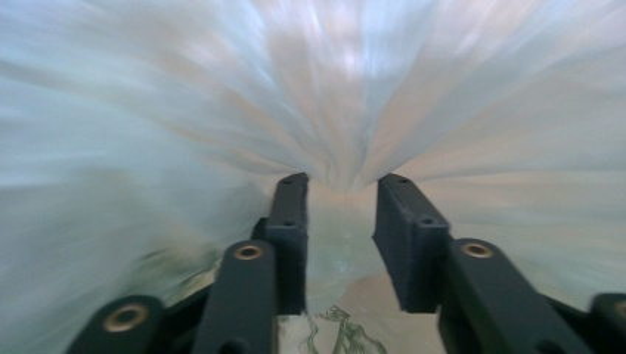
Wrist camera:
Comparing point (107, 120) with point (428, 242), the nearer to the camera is point (428, 242).
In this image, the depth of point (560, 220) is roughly 13.2 cm.
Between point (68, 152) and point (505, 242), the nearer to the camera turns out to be point (68, 152).
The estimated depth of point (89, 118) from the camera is 10.3 cm.
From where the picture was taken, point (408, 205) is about 7.2 cm away.
